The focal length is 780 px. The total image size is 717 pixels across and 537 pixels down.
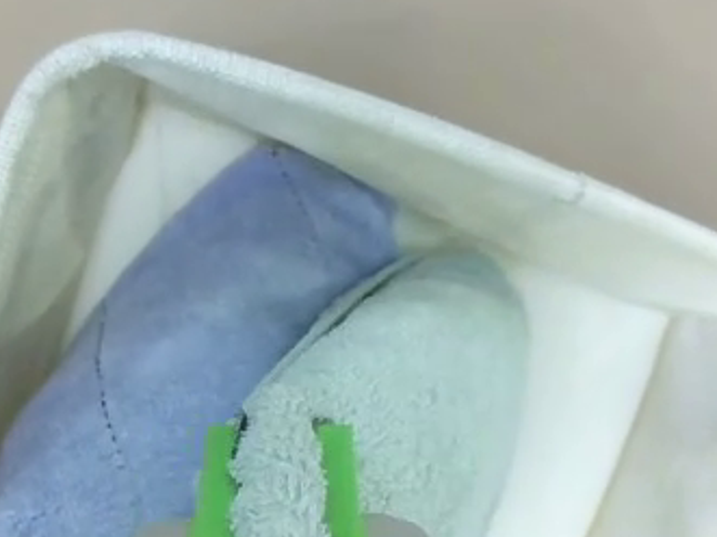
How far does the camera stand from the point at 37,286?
0.235 metres

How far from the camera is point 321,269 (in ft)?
0.837

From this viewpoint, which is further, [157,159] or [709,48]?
[709,48]

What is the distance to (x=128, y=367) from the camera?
213mm

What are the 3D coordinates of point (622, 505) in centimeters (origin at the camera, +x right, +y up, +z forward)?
(12.3, -10.7, 33.6)

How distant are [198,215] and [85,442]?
0.093 metres

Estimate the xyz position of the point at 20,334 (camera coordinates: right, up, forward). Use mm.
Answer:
(-104, -21, 228)

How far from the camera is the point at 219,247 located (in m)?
0.245

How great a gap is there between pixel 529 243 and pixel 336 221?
0.071m

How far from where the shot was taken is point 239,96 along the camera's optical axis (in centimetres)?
18.9

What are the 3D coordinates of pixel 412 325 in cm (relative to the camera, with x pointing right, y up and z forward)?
(1.4, -1.4, 19.6)

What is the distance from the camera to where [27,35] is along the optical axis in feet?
0.949

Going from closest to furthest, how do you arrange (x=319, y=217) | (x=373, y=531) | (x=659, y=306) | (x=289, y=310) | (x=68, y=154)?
(x=373, y=531), (x=68, y=154), (x=289, y=310), (x=319, y=217), (x=659, y=306)

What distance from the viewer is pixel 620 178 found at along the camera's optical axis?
337 mm

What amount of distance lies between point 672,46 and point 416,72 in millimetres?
124

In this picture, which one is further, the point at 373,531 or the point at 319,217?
the point at 319,217

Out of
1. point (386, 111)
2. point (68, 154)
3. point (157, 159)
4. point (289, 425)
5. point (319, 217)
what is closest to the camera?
point (289, 425)

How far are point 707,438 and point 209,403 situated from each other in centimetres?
20.9

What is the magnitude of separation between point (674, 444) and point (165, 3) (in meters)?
0.282

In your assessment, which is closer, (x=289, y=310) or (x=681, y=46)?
(x=289, y=310)

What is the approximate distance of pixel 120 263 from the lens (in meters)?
0.304

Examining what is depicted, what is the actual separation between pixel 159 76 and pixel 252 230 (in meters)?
0.074

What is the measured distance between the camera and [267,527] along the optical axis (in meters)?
0.113
